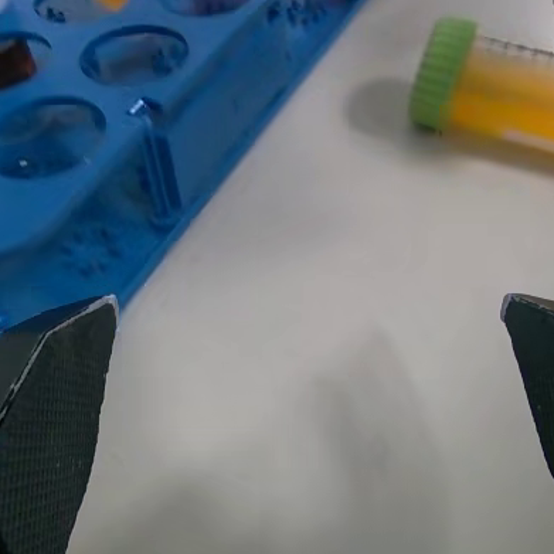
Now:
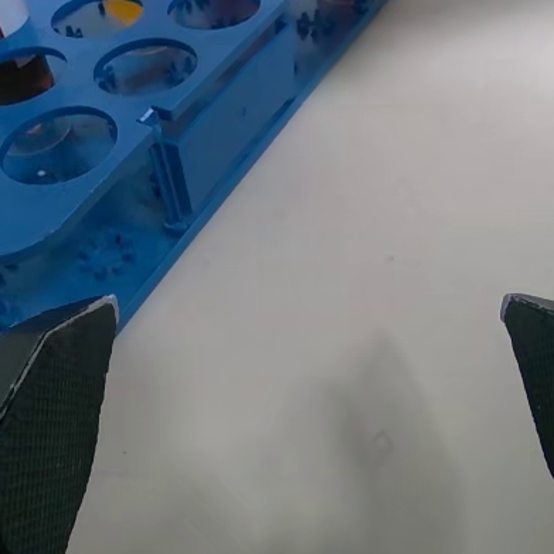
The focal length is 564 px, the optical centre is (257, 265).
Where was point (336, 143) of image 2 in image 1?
[327, 135]
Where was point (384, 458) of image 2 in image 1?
[379, 459]
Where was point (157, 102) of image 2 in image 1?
[147, 93]
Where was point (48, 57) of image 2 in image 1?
[30, 42]
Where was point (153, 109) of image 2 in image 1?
[143, 101]
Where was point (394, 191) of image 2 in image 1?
[387, 186]
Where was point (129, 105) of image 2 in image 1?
[117, 95]
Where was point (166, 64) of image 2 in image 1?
[152, 50]
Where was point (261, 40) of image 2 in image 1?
[253, 28]
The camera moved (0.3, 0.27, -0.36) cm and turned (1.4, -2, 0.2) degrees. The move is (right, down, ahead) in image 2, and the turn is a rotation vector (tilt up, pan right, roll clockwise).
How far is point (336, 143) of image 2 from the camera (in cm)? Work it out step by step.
Match in image 1: (327, 135)
Lens distortion: small
Corrected for the turn = (327, 135) rotated by (-1.4, 2, -0.2) degrees = (346, 149)
Disparity in x = 346 − 336 = 10 px
Pixels from centre = 346 − 257 = 89 px
Depth = (focal length × move right − pixels from centre × move ahead) / disparity = (564 × 0.3 − 89 × (-0.36)) / 10 = (169.2 − (-32.04)) / 10 = 201.24 / 10 = 20.1 cm
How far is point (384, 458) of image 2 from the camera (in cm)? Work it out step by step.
Match in image 1: (379, 459)
Lens distortion: small
Corrected for the turn = (379, 459) rotated by (-1.4, 2, -0.2) degrees = (402, 476)
Disparity in x = 402 − 384 = 18 px
Pixels from centre = 402 − 257 = 145 px
Depth = (focal length × move right − pixels from centre × move ahead) / disparity = (564 × 0.3 − 145 × (-0.36)) / 18 = (169.2 − (-52.2)) / 18 = 221.4 / 18 = 12.3 cm
